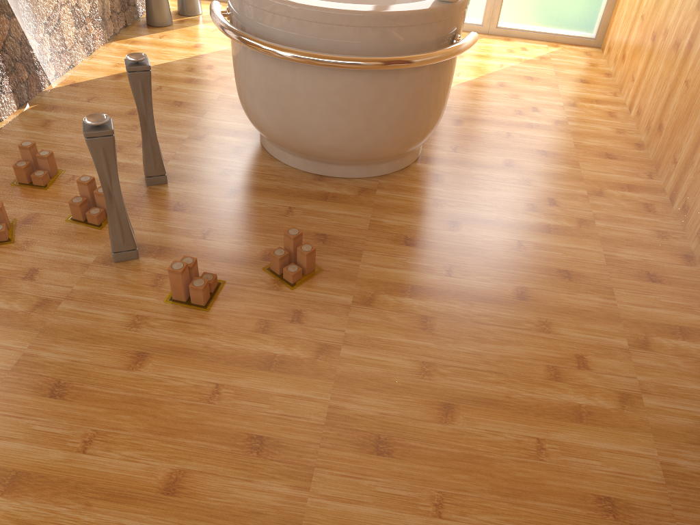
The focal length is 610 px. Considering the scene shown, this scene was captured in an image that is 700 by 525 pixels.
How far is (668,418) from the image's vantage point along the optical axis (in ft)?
5.26

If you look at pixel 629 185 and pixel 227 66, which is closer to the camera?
pixel 629 185

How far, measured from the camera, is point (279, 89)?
207cm

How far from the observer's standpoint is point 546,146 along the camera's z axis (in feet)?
8.92

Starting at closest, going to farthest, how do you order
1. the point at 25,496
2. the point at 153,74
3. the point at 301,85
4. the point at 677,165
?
the point at 25,496
the point at 301,85
the point at 677,165
the point at 153,74

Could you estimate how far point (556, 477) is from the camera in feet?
4.75

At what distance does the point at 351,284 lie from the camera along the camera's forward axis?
193 centimetres

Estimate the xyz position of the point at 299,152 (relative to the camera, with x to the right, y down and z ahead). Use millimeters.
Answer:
(-194, -418, 2308)

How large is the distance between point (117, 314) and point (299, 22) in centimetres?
104

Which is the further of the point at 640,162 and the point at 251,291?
the point at 640,162

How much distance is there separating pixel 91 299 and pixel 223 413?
0.59 metres

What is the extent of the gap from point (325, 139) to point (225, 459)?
1180mm

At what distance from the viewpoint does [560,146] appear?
273cm

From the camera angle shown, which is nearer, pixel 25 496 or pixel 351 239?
pixel 25 496

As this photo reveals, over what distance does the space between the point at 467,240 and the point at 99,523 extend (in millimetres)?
1423

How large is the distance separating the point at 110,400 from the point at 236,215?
842mm

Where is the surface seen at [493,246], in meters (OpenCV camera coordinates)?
(0.51, -0.06, 2.13)

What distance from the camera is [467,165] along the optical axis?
255cm

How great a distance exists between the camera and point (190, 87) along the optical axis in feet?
9.62

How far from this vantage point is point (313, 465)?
1.43 m

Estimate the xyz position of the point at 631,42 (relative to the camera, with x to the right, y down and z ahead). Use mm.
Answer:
(1486, -1164, 3202)

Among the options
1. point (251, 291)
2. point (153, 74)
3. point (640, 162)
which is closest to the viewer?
point (251, 291)

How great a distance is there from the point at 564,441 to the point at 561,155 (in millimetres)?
1516
